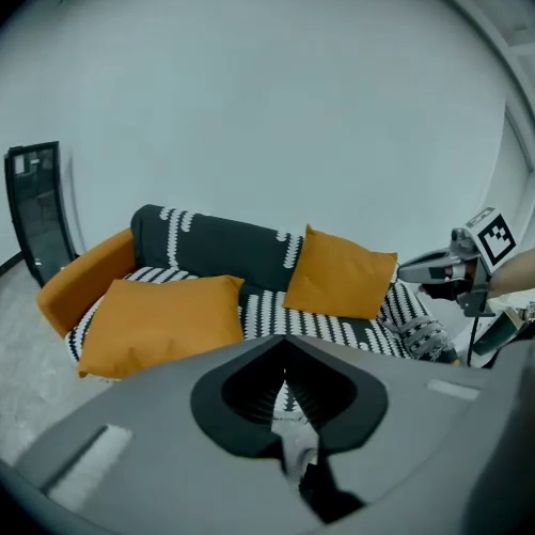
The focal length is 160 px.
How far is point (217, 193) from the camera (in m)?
0.694
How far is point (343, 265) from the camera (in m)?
0.705
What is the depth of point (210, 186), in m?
0.674
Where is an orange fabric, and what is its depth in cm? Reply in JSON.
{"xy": [339, 278], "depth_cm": 72.0}
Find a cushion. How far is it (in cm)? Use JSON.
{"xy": [197, 244], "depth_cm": 70.9}
